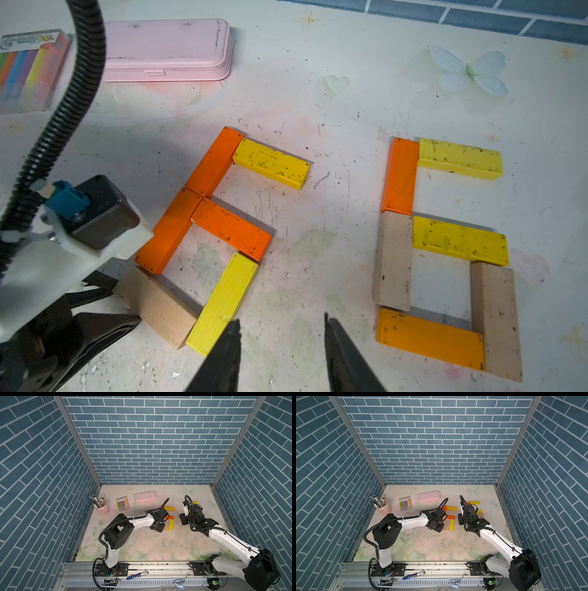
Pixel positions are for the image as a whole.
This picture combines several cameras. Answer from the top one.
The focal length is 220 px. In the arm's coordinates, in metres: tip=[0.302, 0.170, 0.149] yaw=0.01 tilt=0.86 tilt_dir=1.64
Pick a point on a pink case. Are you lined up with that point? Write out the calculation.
Pink case: at (164, 51)
Spot straight below the gripper: (287, 313)
Offset right in the image: about -0.170 m
Offset up in the image: about 0.315 m
Image right, in the arm's axes = (cos(yaw), sin(yaw)) = (cos(0.01), sin(0.01)) = (1.000, 0.010)
Image up, in the arm's axes = (-sin(yaw), cos(yaw)) = (-0.010, 1.000)
Move = offset right * image right + offset up * image up = -0.170 * (1.000, 0.010) + 0.315 * (-0.010, 1.000) = (-0.173, 0.313) m
New position = tip + move = (0.302, 0.170) + (-0.173, 0.313) = (0.129, 0.483) m
Length of the move = sqrt((-0.173)^2 + 0.313^2) = 0.358 m
Lined up (within 0.02 m)? 0.358 >= 0.02, so no
